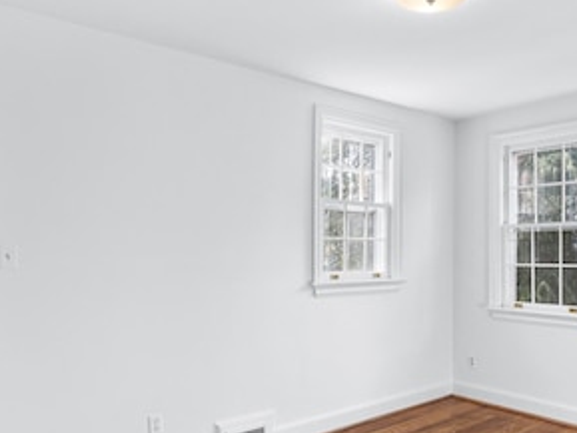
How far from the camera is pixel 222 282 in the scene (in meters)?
3.93

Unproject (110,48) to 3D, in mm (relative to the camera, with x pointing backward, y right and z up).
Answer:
(-3563, -949, 912)

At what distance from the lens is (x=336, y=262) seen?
4620 millimetres

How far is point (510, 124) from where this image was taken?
4865 mm

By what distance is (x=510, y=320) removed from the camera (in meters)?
4.80

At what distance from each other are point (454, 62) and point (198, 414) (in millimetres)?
2730

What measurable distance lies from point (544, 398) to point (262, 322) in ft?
7.71

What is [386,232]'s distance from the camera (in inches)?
193

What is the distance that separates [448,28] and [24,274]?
2550mm

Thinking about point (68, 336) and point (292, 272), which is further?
point (292, 272)

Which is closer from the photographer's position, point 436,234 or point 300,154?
point 300,154

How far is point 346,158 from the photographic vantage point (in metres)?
4.74

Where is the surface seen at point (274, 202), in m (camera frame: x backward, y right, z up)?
(-4.20, -0.07, 0.09)

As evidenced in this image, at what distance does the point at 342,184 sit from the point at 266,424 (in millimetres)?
1860

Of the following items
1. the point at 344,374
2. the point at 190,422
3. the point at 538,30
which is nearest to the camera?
the point at 538,30

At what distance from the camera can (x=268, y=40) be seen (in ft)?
11.7

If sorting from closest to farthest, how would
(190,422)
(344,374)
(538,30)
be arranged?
(538,30) < (190,422) < (344,374)

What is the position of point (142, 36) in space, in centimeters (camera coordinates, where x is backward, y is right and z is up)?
(-360, -79, 100)

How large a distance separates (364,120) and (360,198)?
61cm

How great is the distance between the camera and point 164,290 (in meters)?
3.70

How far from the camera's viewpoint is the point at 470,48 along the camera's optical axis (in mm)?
3508

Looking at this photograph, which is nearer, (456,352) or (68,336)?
(68,336)

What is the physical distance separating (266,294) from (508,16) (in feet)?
7.54
